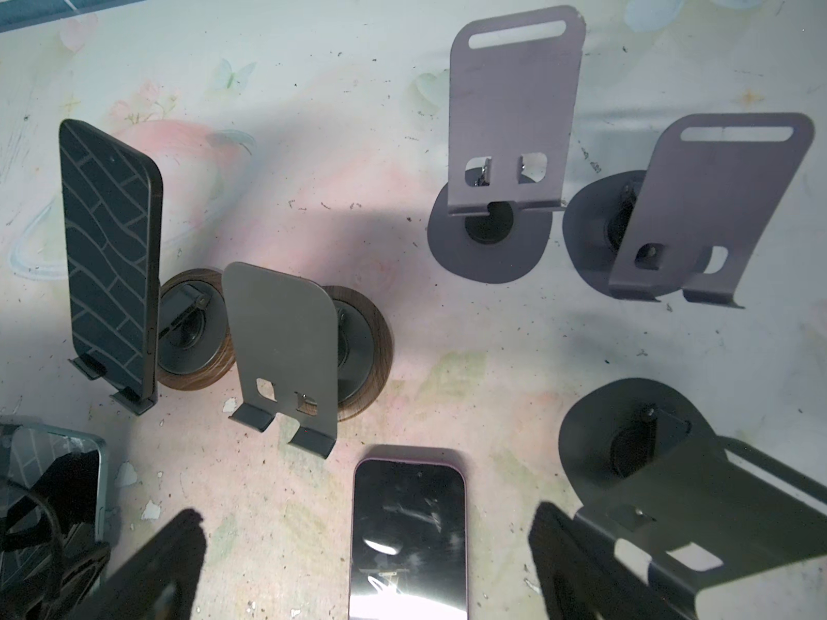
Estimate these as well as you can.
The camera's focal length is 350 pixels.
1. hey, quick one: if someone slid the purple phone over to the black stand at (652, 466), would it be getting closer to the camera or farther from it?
closer
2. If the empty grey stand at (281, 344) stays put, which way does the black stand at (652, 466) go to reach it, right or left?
left
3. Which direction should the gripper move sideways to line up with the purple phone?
right
